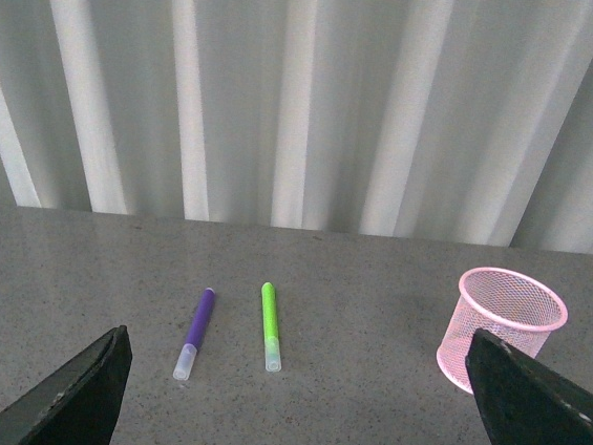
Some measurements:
The purple pen at 202,316, relative to the gripper: left side or right side?
=> left
How far is it, along the gripper's heading, from the fingertips to the purple pen at 202,316?
=> 30.0 cm
Tool tip moves 30 cm along its heading. Still short of the lime-green marker at 272,350 afterwards? Answer yes or no.
=> no
For the gripper to line up with the lime-green marker at 272,350, what vertical move in the gripper's frame is needed?
=> down by 23.0 cm
